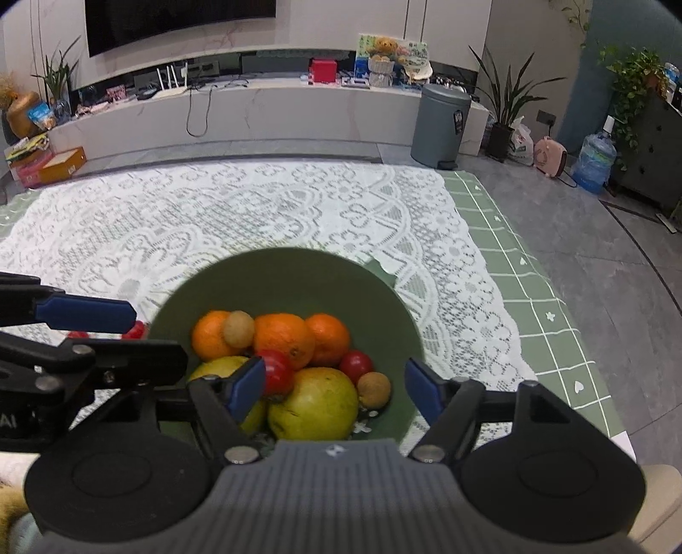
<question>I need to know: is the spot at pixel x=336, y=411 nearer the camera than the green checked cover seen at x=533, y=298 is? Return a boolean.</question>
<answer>true</answer>
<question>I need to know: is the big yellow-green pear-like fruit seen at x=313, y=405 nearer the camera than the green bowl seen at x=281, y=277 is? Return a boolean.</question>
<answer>true</answer>
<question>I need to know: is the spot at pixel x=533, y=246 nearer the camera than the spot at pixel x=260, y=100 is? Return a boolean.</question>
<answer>true</answer>
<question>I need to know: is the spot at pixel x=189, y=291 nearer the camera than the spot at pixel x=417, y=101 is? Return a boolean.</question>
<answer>true</answer>
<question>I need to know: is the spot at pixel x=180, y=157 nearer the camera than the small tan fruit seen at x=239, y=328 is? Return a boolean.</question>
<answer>false</answer>
